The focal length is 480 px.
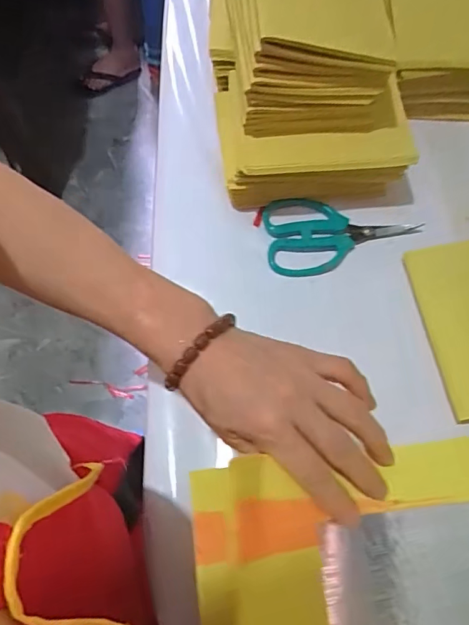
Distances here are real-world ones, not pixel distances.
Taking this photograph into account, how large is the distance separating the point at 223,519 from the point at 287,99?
0.328m

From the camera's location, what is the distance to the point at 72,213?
0.310m

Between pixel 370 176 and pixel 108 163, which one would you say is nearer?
pixel 370 176

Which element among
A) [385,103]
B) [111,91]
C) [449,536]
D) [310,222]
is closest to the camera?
[449,536]

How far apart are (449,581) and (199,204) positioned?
58.2 centimetres

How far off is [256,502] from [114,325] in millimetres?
132

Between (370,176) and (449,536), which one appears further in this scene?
(370,176)

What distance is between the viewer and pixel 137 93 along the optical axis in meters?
1.821

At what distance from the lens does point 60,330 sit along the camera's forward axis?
136.6 centimetres

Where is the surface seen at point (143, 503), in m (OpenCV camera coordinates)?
(-0.072, 0.151, 0.376)

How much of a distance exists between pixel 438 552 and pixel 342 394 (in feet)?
0.347

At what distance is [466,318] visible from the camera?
44.7 cm

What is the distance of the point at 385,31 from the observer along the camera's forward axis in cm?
57.1

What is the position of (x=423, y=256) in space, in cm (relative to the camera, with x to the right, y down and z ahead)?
(17.7, -5.2, 44.6)

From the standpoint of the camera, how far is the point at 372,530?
276mm

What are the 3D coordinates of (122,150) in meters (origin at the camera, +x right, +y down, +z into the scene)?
(-0.414, -0.599, 1.760)

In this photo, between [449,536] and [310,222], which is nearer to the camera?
[449,536]

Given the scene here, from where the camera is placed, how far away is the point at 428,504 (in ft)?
0.927

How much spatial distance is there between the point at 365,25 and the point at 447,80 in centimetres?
13.6

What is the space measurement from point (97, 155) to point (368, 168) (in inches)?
65.07

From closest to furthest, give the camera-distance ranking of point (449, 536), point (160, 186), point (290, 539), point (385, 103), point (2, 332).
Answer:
point (290, 539) → point (449, 536) → point (385, 103) → point (160, 186) → point (2, 332)

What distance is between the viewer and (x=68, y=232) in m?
0.300

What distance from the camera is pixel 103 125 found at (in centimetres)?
185.0
